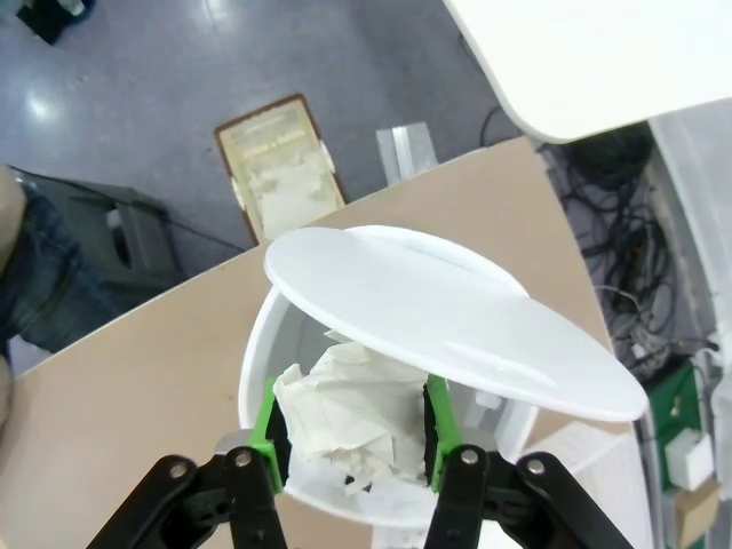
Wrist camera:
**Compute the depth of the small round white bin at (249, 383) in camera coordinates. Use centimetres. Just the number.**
17.2

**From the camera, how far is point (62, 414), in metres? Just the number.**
0.298

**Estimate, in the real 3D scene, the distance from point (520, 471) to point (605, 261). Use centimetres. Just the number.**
136.5

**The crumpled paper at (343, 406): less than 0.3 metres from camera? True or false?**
true

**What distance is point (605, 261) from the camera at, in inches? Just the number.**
48.2

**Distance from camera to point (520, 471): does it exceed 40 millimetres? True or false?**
true

